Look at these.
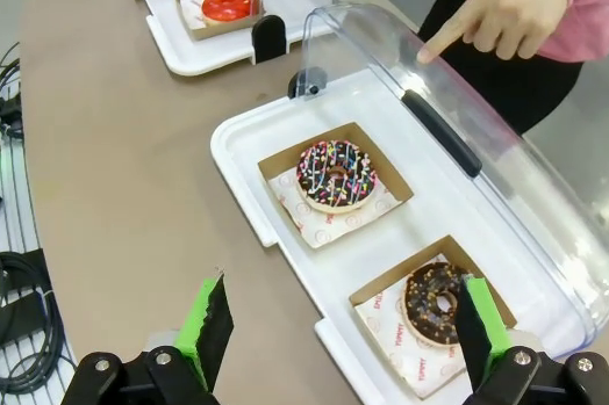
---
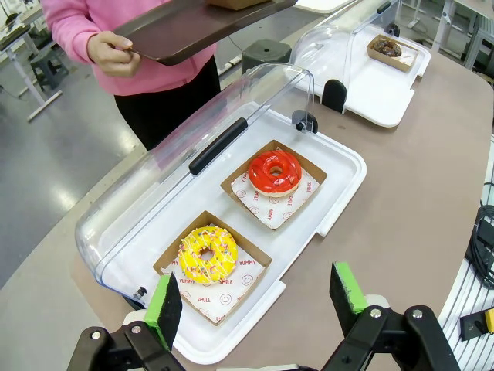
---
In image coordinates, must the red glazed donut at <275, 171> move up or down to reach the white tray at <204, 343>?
down

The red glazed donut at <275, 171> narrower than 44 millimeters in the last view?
nope

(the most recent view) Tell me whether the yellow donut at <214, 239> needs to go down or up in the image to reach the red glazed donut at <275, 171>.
up

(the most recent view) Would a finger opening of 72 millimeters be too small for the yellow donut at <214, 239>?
yep

